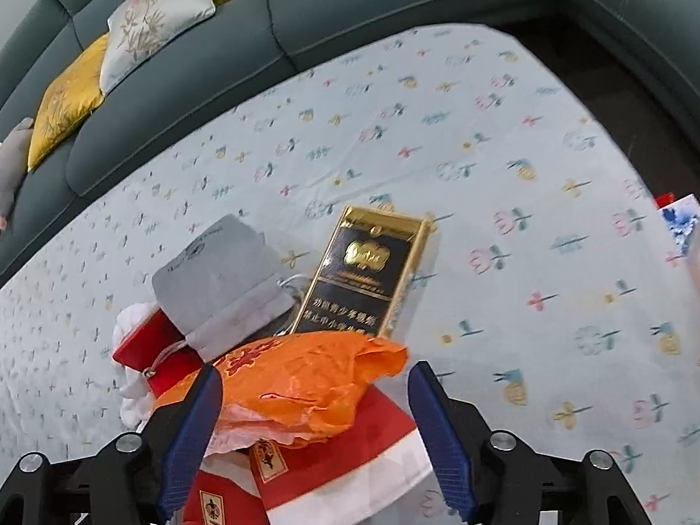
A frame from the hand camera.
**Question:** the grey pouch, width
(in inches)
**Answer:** 3.1

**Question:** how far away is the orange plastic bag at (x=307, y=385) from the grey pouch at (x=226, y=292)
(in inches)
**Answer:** 4.4

